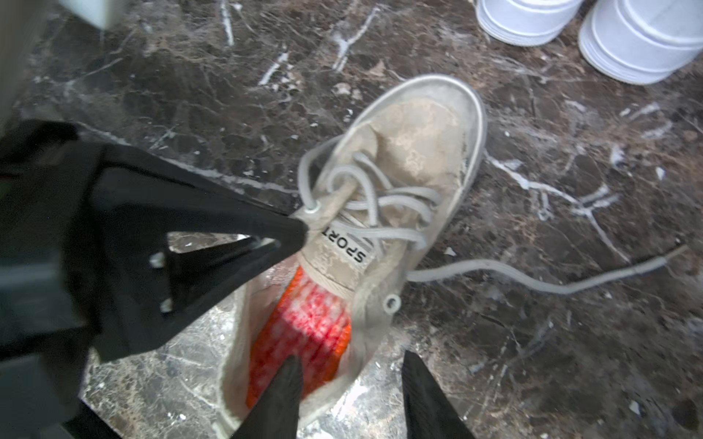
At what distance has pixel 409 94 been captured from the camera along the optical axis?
16.4 centimetres

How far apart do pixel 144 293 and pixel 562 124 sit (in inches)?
11.29

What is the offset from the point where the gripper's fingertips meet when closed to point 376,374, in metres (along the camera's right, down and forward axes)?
(0.021, 0.054, 0.090)

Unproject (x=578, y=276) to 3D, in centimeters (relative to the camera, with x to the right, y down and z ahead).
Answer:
(16.9, 3.5, 18.1)

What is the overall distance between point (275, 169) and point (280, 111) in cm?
5.2

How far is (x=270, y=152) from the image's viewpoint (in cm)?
22.3

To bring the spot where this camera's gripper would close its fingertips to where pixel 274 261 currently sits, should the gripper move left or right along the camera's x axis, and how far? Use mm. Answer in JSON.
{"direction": "left", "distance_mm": 38}

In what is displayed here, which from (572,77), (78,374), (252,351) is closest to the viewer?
(78,374)

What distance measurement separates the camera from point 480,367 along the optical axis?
7.04 inches

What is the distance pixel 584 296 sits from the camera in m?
0.178

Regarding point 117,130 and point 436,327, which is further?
point 117,130

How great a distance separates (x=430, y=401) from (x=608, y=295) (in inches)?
7.75

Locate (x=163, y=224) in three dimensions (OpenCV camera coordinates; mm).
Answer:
(-61, -1, 81)

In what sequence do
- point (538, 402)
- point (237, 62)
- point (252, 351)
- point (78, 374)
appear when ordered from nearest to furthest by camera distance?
point (78, 374), point (252, 351), point (538, 402), point (237, 62)

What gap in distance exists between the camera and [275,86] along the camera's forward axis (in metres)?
0.232

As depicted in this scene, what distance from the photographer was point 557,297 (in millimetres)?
180

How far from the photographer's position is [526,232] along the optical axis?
0.189 metres

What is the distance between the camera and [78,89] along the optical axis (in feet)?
0.843

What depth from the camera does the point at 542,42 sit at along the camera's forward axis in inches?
7.99

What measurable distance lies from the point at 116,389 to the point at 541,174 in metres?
0.383

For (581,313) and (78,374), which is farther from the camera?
(581,313)

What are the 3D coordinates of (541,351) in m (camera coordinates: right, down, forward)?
(0.139, 0.084, 0.176)

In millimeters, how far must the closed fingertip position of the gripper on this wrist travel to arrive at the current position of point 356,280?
53

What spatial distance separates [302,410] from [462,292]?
134mm

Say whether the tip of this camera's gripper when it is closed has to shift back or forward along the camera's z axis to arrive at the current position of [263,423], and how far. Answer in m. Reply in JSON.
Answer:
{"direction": "back", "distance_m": 0.032}

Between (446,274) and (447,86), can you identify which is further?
(446,274)

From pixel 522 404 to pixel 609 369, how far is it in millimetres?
63
